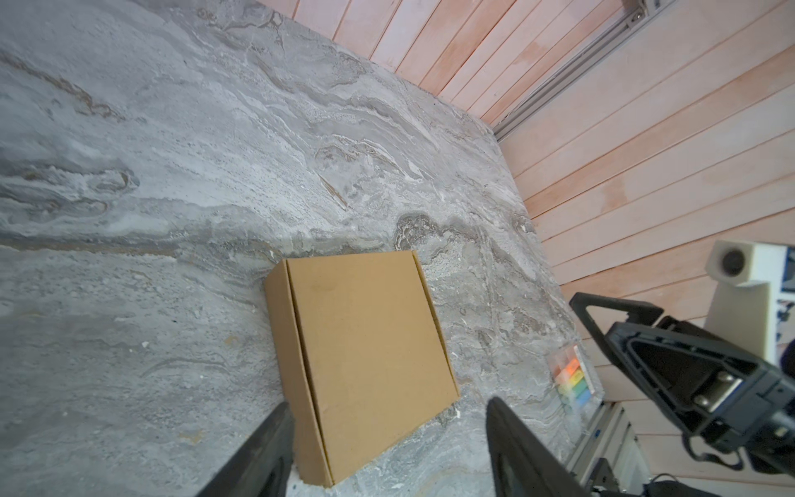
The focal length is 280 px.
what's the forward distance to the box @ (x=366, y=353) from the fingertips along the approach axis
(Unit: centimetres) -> About 10.1 cm.
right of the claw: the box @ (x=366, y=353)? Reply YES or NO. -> NO.
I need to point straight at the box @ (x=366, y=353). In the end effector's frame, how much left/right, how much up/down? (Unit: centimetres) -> 1.9 cm to the left, 7.7 cm down.
